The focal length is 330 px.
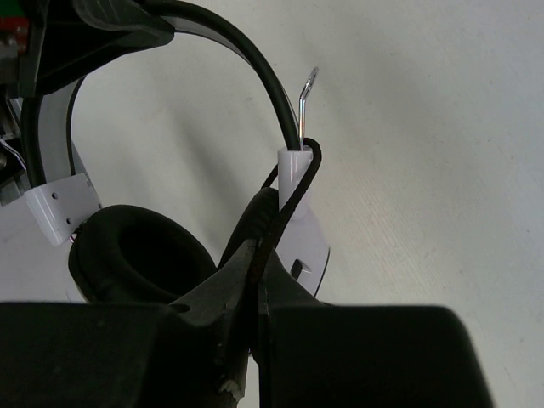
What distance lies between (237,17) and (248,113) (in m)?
0.106

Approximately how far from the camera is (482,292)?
0.991ft

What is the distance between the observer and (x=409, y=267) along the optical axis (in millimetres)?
315

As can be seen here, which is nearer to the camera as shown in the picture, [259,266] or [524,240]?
[259,266]

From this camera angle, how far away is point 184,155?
1.184 ft

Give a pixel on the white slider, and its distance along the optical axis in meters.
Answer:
(293, 166), 0.160 meters

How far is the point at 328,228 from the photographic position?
330 mm

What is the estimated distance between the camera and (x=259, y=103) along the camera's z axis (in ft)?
1.137

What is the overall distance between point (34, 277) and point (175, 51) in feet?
1.026

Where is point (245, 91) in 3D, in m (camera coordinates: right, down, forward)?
(-0.029, -0.124, 0.350)

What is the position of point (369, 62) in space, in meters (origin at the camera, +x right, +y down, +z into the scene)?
(0.096, -0.145, 0.327)

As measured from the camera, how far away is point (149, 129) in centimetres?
37.0

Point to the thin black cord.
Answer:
(305,184)

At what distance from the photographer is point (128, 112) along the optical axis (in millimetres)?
375

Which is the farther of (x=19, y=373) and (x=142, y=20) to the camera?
(x=142, y=20)

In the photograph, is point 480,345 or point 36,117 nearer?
point 36,117

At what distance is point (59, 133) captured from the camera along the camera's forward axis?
0.193 m

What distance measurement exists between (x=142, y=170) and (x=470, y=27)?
36.1cm

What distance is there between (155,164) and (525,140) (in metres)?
0.365
